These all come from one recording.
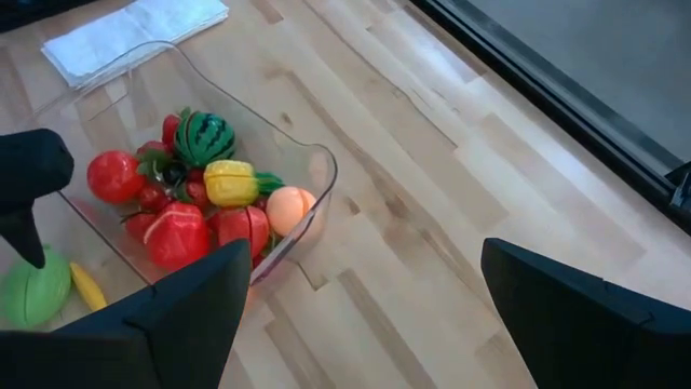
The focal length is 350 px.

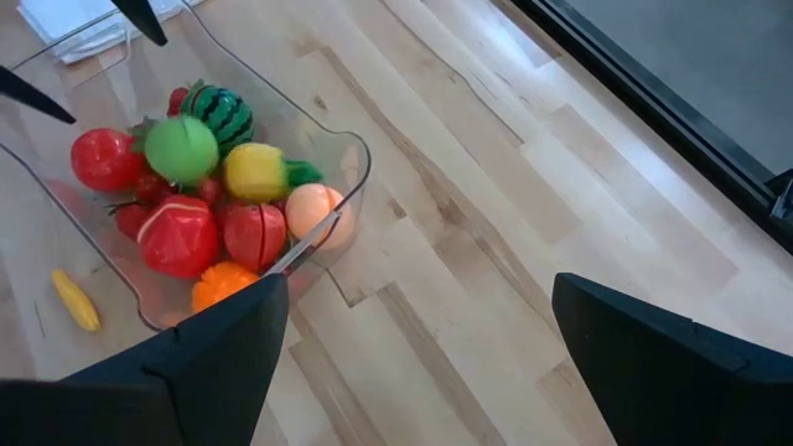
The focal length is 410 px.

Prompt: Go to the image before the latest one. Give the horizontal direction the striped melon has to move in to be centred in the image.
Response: right

